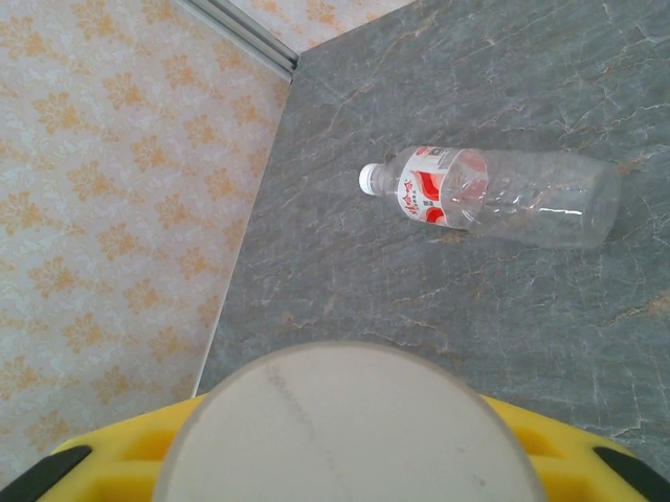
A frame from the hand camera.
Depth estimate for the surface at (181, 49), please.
644 mm.
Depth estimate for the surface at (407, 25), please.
516 mm.
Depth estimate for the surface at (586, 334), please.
278 mm.
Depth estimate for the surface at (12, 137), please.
520 mm.
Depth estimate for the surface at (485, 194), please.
296 mm.
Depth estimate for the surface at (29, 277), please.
547 mm.
